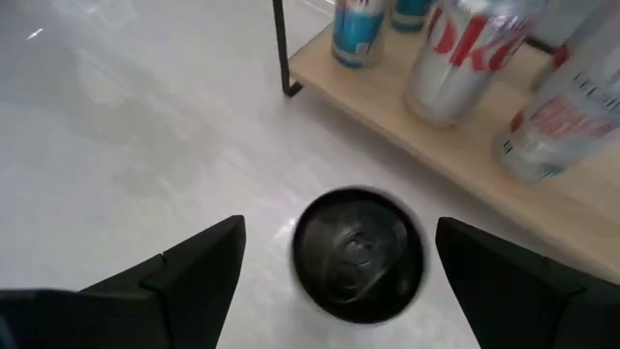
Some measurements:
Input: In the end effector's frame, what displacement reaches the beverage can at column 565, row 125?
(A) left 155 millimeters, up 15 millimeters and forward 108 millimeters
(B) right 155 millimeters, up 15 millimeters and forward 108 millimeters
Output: (B)
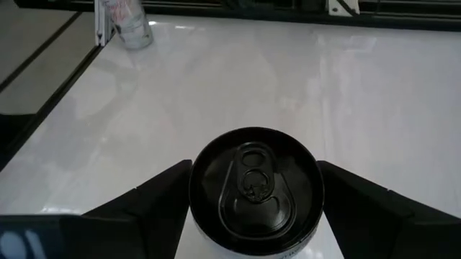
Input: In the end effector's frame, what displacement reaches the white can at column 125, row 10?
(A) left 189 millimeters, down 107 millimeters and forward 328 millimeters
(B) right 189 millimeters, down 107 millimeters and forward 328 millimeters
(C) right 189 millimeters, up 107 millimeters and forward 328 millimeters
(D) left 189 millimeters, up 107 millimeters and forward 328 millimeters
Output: (D)
